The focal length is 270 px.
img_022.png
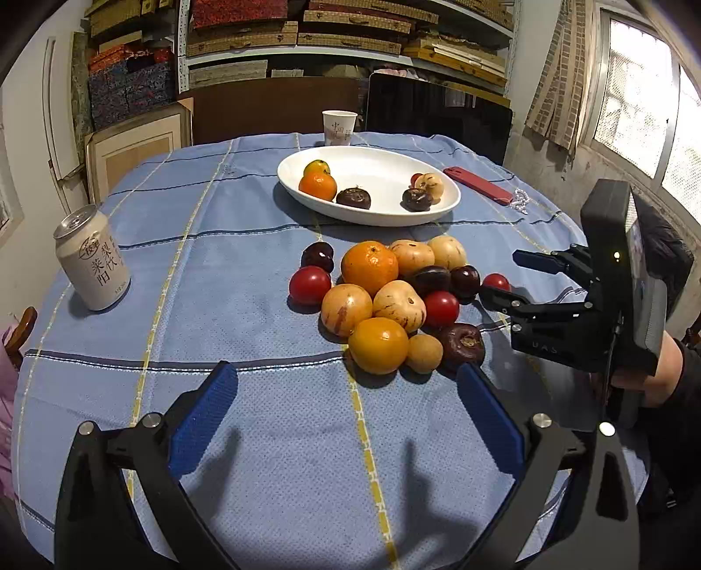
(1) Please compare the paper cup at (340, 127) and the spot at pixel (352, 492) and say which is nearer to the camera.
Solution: The spot at pixel (352, 492).
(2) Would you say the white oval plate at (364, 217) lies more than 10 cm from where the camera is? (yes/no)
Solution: Yes.
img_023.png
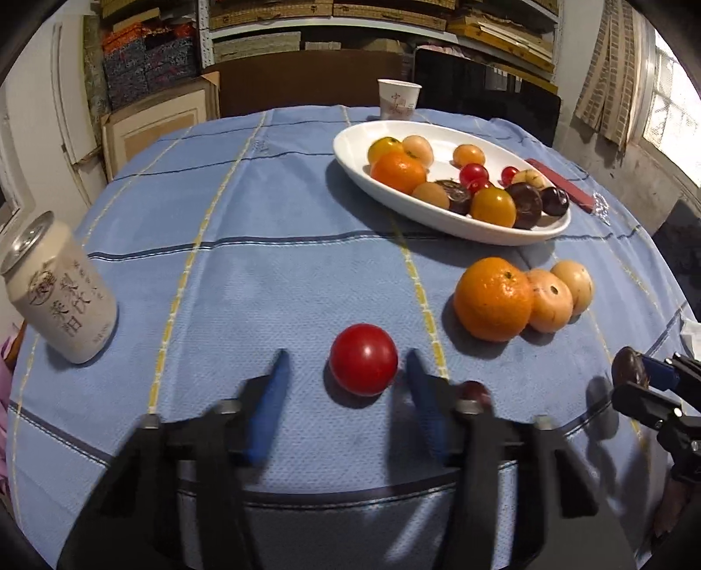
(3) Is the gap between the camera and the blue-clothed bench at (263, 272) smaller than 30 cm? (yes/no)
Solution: Yes.
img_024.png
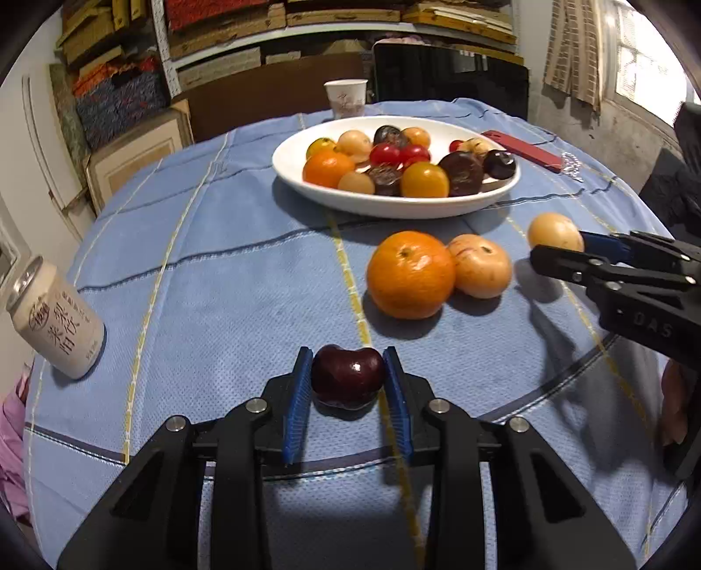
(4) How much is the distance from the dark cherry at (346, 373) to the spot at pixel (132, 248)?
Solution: 28.0 cm.
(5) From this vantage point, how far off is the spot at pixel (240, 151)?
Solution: 37.5 cm.
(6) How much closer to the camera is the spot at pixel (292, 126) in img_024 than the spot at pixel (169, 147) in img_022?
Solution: 50.0 cm.
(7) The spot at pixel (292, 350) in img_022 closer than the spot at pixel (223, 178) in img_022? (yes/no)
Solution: Yes.
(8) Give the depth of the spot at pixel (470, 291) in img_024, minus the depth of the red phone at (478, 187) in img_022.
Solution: -30.4 cm.
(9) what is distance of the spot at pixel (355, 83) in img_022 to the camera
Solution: 106.5 cm.
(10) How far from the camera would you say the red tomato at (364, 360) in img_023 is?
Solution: 10.5 cm.
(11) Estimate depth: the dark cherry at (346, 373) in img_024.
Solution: 10.7 cm.
